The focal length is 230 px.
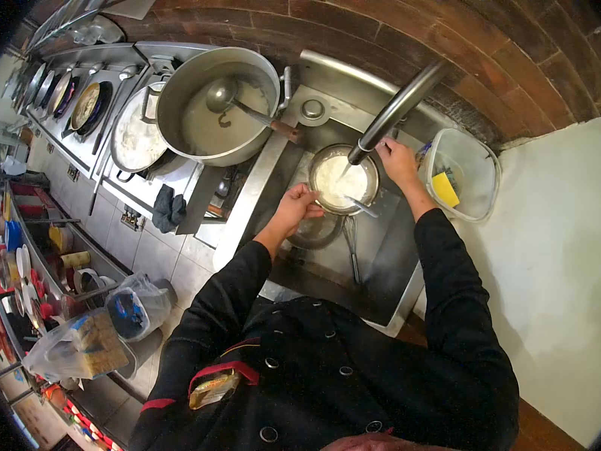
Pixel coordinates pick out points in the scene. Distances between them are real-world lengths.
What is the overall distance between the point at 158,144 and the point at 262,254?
1.839 ft

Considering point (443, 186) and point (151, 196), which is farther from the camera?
point (151, 196)

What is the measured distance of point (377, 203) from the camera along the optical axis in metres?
1.07

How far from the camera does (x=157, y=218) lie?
27.48 inches

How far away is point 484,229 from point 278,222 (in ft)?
1.69

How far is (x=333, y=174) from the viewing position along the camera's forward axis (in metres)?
0.58

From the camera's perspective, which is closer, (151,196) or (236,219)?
(236,219)

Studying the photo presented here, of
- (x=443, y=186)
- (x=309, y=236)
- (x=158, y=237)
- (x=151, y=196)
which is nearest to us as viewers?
(x=443, y=186)

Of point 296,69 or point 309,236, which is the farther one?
point 309,236

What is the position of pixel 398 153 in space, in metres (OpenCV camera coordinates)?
(0.216, -0.160, 0.463)

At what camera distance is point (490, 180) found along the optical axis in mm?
463

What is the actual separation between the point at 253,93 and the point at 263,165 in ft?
0.88

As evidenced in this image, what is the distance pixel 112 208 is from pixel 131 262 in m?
0.48

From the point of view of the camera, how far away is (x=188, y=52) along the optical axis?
24.51 inches

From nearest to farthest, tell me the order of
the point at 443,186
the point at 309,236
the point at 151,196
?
the point at 443,186
the point at 151,196
the point at 309,236

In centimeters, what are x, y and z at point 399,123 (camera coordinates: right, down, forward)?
(26.8, -28.0, 54.9)

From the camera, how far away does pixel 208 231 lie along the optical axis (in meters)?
1.57

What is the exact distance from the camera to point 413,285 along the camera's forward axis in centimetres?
63.6

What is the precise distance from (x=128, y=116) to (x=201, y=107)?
1.189 ft

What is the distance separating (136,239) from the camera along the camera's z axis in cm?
148.2

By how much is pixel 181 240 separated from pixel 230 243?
111.1 cm

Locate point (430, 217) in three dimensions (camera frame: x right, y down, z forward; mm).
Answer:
(255, -16, 402)

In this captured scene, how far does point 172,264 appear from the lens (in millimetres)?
1488
